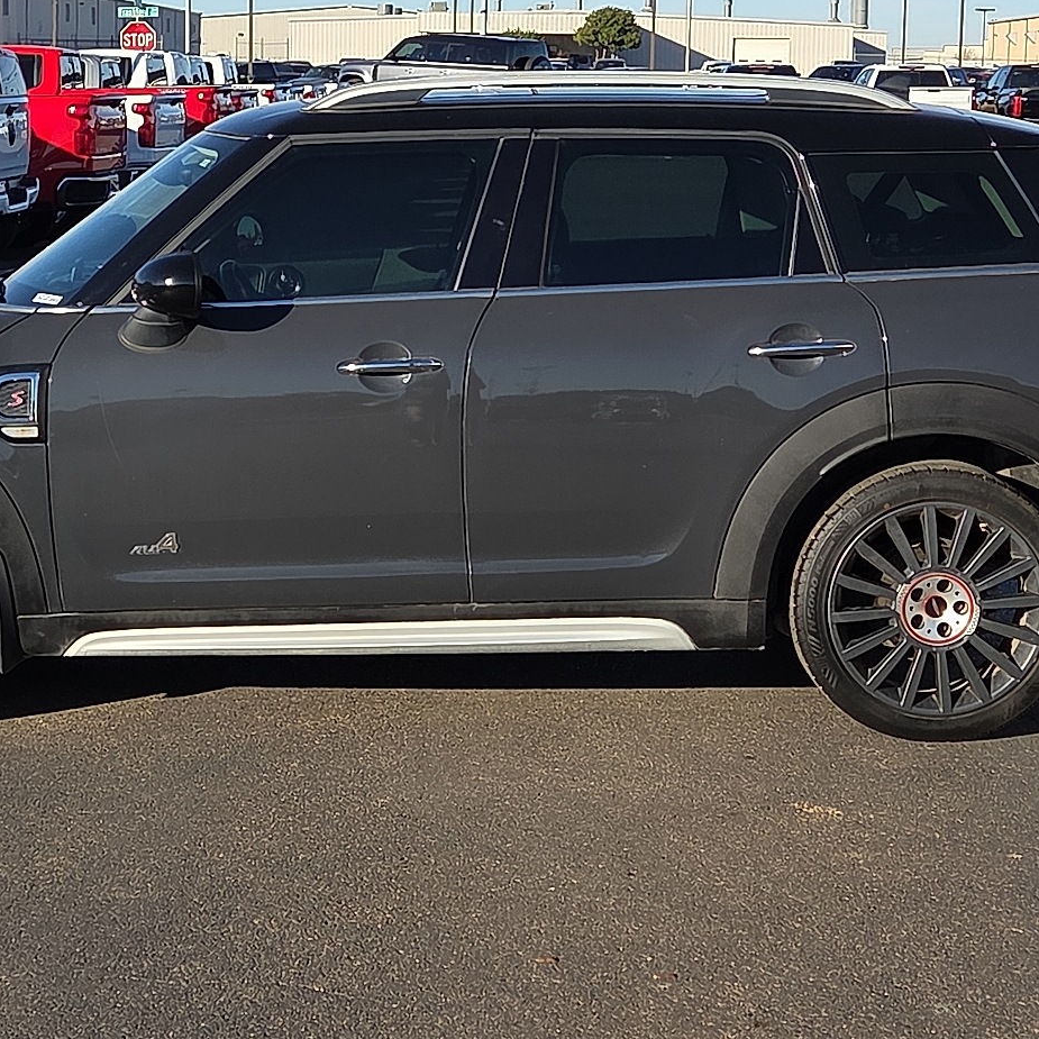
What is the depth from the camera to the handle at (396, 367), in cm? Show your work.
Edges: (337, 366), (443, 368)
True size parallel to the image plane ≈ 25.3 cm
Apparent size = √((443 - 337)² + (368 - 366)²) = 106 px
Focal length ≈ 2490 px
Distance = focal length × true size / apparent size = 2490 × 25.3 / 106 = 594.3 cm
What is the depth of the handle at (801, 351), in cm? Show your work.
Edges: (747, 351), (855, 348)
True size parallel to the image plane ≈ 25.9 cm
Apparent size = √((855 - 747)² + (351 - 348)²) = 108 px
Distance = focal length × true size / apparent size = 2490 × 25.9 / 108 = 597.1 cm
